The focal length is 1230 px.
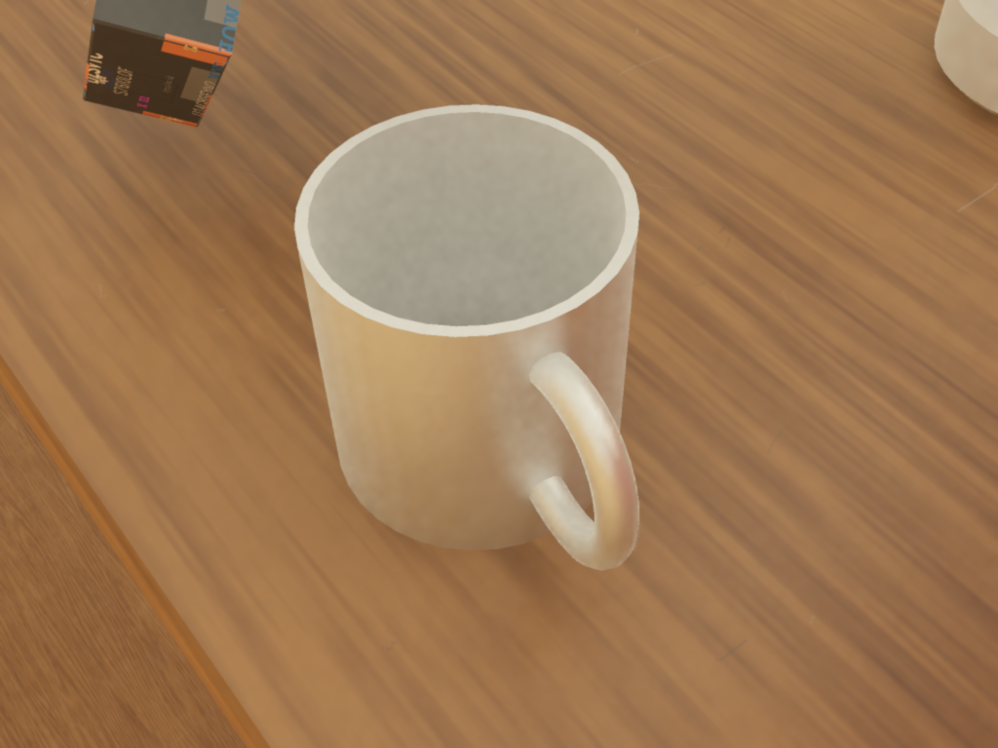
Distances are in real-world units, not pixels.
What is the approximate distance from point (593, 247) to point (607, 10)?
202 mm

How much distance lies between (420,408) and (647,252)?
14.2 centimetres

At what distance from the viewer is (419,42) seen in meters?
0.481

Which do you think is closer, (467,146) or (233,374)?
(467,146)

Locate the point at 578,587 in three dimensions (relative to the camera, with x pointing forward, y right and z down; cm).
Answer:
(32.0, 2.1, 5.6)

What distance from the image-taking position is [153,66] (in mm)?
372

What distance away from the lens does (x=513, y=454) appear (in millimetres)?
298

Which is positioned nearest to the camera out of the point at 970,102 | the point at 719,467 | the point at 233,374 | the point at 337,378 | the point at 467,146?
the point at 337,378

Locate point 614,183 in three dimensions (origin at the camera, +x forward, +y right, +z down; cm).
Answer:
(30.0, 2.8, -4.6)

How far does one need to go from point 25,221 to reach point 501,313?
0.561 ft

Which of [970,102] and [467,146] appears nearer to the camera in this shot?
[467,146]

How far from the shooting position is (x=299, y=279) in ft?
1.301

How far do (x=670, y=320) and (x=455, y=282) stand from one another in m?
0.069

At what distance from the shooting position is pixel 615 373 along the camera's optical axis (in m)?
0.307

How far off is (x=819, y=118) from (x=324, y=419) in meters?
0.216

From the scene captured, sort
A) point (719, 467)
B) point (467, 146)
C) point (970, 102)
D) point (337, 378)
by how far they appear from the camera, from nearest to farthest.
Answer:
point (337, 378)
point (467, 146)
point (719, 467)
point (970, 102)

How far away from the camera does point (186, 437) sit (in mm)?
355

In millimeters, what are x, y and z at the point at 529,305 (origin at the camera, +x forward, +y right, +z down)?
(364, 9, -20)

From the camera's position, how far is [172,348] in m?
0.378

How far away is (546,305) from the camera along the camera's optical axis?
14.20 inches

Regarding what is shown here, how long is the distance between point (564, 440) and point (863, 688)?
0.309 feet

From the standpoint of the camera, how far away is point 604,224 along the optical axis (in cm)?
31.4
